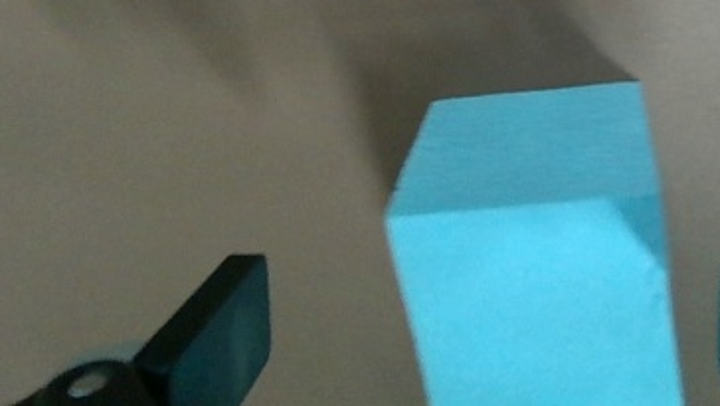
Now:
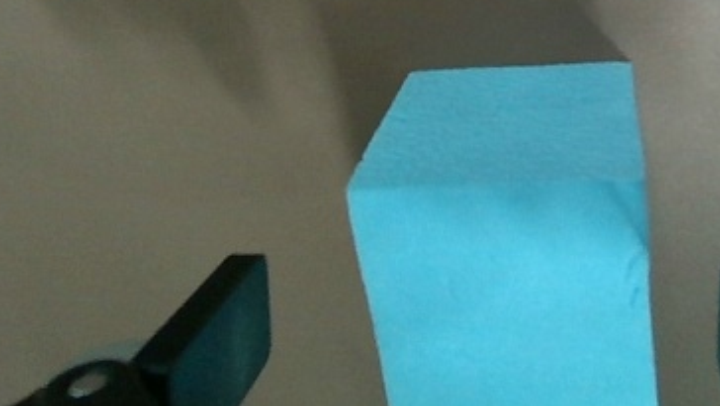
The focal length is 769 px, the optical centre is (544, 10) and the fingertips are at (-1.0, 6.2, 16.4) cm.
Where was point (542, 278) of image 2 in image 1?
[569, 289]
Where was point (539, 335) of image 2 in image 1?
[568, 341]
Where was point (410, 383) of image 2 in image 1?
[451, 393]
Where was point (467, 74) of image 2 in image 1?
[488, 101]
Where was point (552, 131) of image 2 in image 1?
[570, 151]
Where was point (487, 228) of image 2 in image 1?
[515, 246]
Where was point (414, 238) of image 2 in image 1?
[449, 258]
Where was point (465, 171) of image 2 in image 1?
[492, 193]
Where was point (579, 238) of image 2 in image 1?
[601, 250]
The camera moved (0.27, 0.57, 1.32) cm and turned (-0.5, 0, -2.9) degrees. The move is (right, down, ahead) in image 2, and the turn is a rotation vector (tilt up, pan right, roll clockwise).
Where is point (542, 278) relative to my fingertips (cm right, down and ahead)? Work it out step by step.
Match in image 1: (569, 289)
Lens distortion: small
With the camera's turn undone = (569, 289) rotated by (0.5, 0, 2.9) degrees = (555, 282)
Shift in x = 555 - 542 = 13 px
Pixels from centre = 555 - 544 = 11 px
Depth = (focal length * move right - pixels from centre * move ahead) / shift = (769 * 0.27 - 11 * 1.32) / 13 = (207.63 - 14.52) / 13 = 193.11 / 13 = 14.9 cm
Right of the camera = (x - centre x) * depth / focal length = (542 - 544) * 14.9 / 769 = 0.0 cm
Down from the camera = (y - centre y) * depth / focal length = (278 - 10) * 14.9 / 769 = 5.2 cm
From the fingertips = (right, down, depth) - fingertips = (0.0, 5.2, 14.9) - (-1.0, 6.2, 16.4) = (1.0, -1.0, -1.5) cm
Would the fingertips close on that exact spot? maybe
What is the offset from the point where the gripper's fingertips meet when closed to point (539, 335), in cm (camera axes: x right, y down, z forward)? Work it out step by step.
Match in image 1: (568, 341)
Lens distortion: small, but the shift is too small to rely on once the turn is undone
Depth ~ 15.2 cm
Right of the camera = (x - centre x) * depth / focal length = (539 - 544) * 15.2 / 769 = -0.1 cm
Down from the camera = (y - centre y) * depth / focal length = (335 - 10) * 15.2 / 769 = 6.4 cm
From the fingertips = (right, down, depth) - fingertips = (-0.1, 6.4, 15.2) - (-1.0, 6.2, 16.4) = (0.9, 0.2, -1.2) cm
Would the fingertips close on that exact spot? yes
